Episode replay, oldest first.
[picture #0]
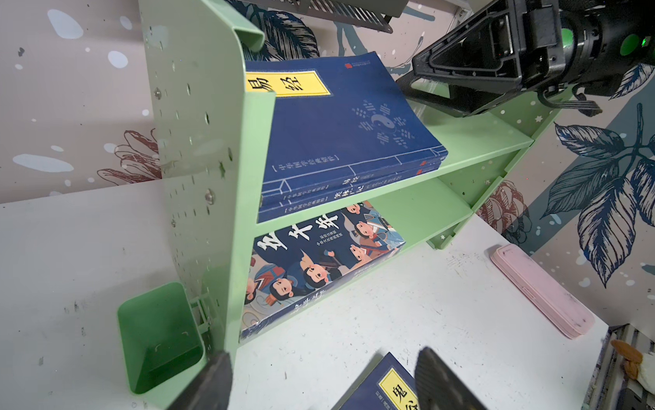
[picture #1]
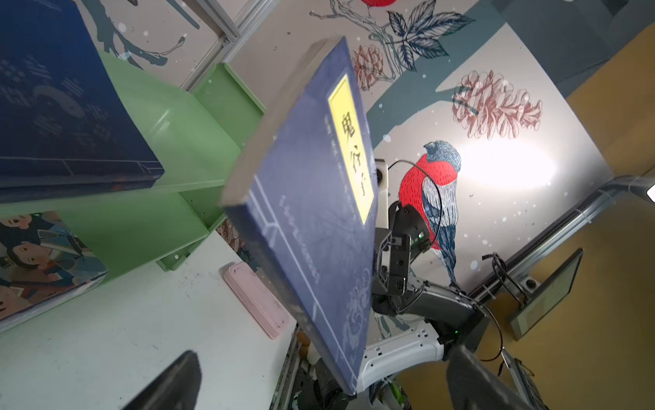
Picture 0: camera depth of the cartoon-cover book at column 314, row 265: 11.4 inches
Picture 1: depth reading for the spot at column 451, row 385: 3.5 inches
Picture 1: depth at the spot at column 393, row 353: 20.1 inches
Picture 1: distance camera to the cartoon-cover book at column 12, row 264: 8.0 inches
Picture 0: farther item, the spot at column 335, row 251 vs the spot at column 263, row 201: The spot at column 335, row 251
